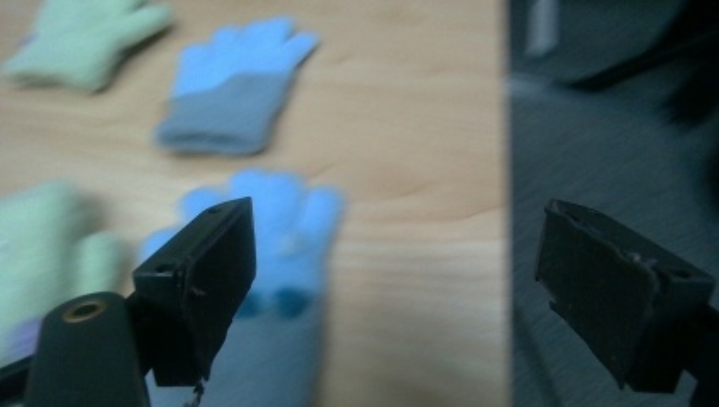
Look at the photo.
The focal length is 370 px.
the spot at column 657, row 153 distance from lens (mm) ... 924
closest to lens, the spot at column 635, row 114 or the spot at column 370, row 36 ... spot at column 370, row 36
which farther the spot at column 470, row 182 or the spot at column 414, row 75 ... spot at column 414, row 75
farther item, the spot at column 580, row 136 vs the spot at column 141, row 134 ... spot at column 580, row 136
the spot at column 657, row 153 to the spot at column 470, row 182 straight line (mm) ... 1013
